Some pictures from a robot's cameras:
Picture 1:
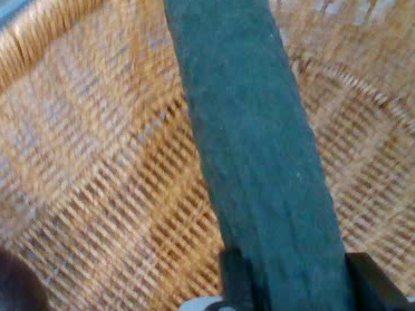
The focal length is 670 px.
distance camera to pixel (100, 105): 14 in
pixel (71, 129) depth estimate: 14 in
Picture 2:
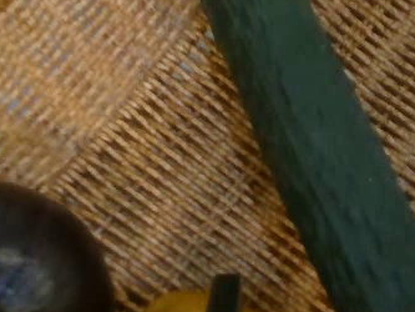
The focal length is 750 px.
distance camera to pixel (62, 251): 9 in
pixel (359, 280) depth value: 9 in
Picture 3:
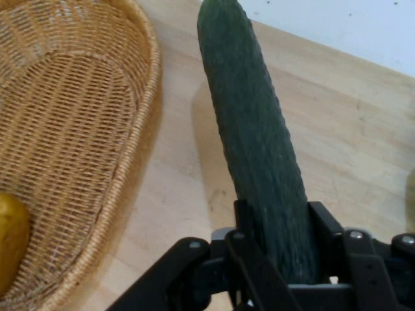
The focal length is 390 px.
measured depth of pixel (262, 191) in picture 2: 12 in
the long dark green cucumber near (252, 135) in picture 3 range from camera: 7 in
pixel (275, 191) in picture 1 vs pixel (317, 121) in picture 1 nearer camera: Pixel (275, 191) in picture 1
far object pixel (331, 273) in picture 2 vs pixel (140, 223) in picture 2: Pixel (140, 223) in picture 2
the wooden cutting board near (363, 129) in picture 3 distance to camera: 14 in
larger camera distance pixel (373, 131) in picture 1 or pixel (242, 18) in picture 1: Pixel (373, 131) in picture 1
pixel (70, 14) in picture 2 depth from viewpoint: 12 in
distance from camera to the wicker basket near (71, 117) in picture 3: 16 in
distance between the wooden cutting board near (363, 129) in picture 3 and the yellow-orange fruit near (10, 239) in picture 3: 13 in
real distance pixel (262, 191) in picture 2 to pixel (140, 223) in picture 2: 2 in
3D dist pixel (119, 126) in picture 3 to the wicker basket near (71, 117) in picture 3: 2 in
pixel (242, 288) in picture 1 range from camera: 6 in
